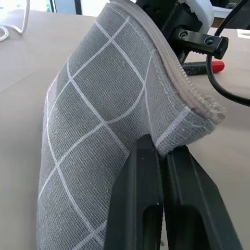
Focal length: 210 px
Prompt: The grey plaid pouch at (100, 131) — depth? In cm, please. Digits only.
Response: 10.9

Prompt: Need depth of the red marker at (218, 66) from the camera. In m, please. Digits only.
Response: 0.308

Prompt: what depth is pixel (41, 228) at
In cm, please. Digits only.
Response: 10.0

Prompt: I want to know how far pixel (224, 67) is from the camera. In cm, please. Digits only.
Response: 31.4

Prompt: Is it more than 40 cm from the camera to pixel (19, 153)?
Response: No.

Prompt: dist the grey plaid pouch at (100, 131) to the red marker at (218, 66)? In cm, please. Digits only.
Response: 27.1

